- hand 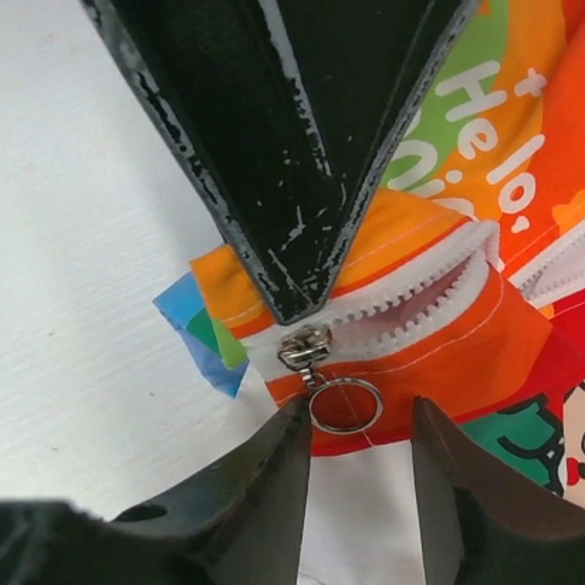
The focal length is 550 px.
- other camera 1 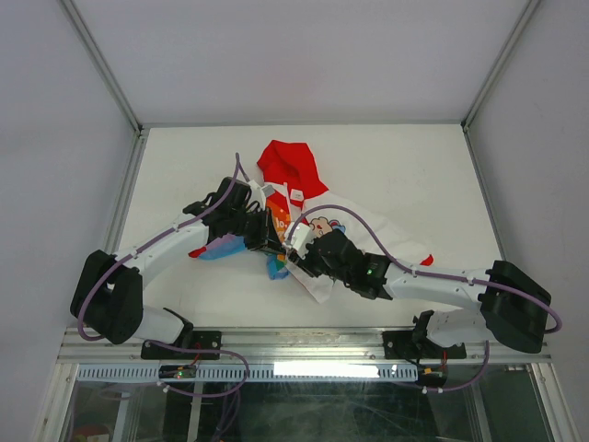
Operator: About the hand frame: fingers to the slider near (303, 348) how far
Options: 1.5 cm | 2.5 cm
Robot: 2.5 cm
